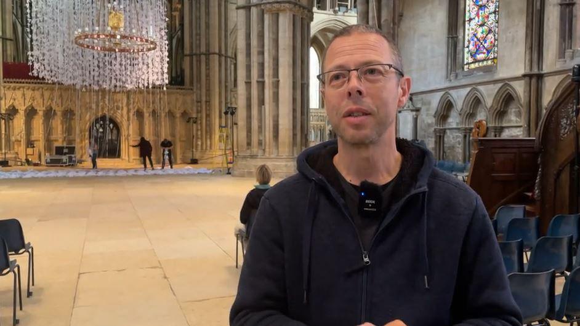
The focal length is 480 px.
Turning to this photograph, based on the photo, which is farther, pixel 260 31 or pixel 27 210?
pixel 260 31

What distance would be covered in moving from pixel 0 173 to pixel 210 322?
17.9 metres

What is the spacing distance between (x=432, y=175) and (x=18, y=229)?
4918mm

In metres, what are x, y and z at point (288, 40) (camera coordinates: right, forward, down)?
(-0.06, 17.25, -4.44)

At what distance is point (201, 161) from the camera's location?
89.2 ft

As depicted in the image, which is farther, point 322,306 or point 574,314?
point 574,314

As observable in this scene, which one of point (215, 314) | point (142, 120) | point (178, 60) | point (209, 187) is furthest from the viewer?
point (178, 60)

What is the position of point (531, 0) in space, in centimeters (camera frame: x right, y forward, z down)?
(825, 1633, -555)

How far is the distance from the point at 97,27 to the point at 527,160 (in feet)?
48.7

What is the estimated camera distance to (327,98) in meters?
1.40

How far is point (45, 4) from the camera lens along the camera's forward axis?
18641 mm

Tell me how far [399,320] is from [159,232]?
7.11 m

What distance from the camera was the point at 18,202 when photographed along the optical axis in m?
11.2

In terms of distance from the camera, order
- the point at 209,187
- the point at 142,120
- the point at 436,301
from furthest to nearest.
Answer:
the point at 142,120 → the point at 209,187 → the point at 436,301

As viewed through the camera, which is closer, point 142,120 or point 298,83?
point 298,83

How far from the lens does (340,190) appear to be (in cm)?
139

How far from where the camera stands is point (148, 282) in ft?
17.0

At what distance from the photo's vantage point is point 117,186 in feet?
49.6

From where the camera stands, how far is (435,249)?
4.27ft

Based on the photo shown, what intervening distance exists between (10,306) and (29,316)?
0.40 metres

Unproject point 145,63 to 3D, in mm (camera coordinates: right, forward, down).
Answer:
(-6559, 21672, -4545)

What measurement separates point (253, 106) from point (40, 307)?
543 inches

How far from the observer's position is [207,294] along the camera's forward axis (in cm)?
481
